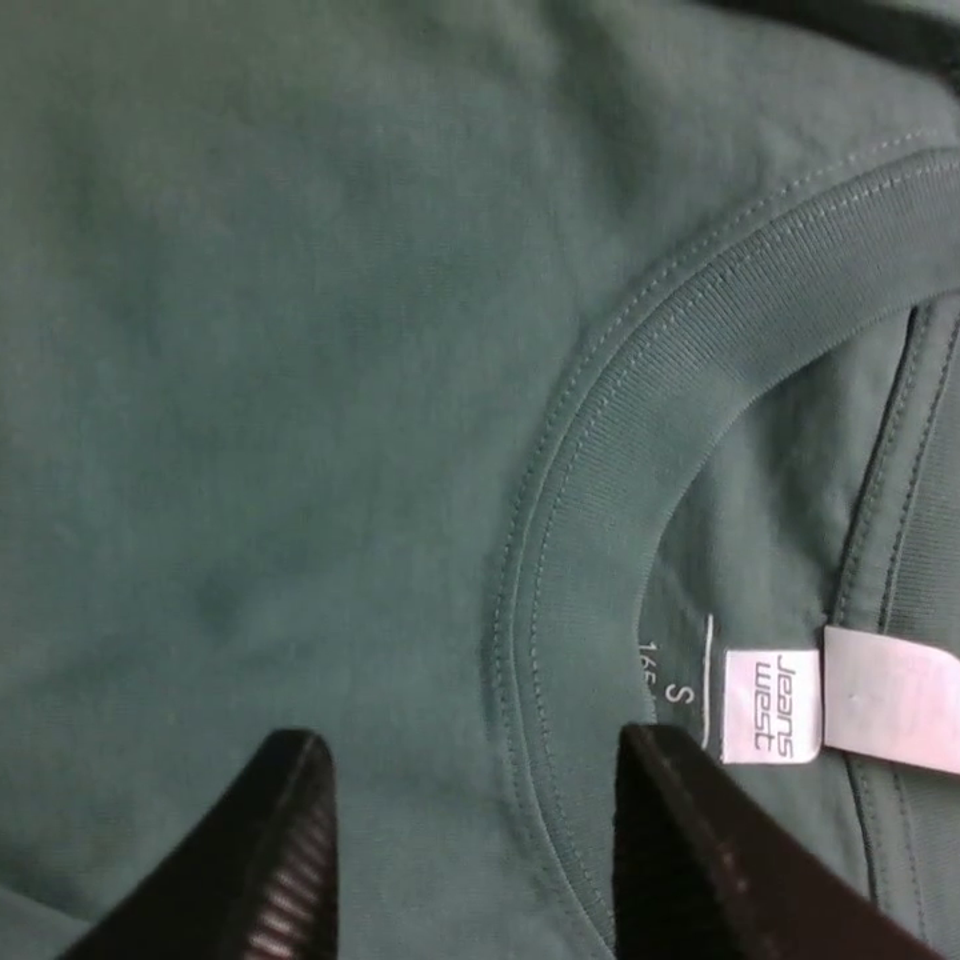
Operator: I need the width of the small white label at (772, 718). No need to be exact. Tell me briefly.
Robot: I'd estimate 2 cm.
